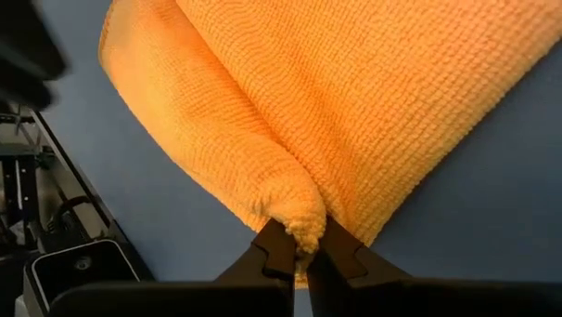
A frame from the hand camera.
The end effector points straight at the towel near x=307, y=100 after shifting 4 mm to the right and 41 mm up.
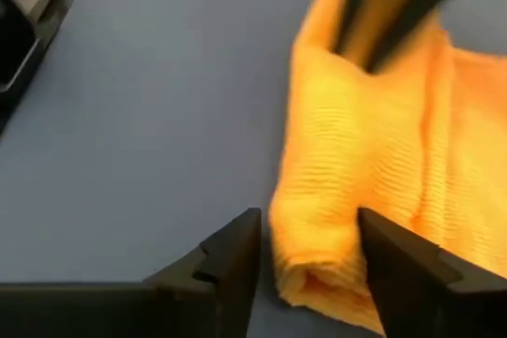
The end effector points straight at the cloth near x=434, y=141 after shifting 56 mm to the right and 22 mm up.
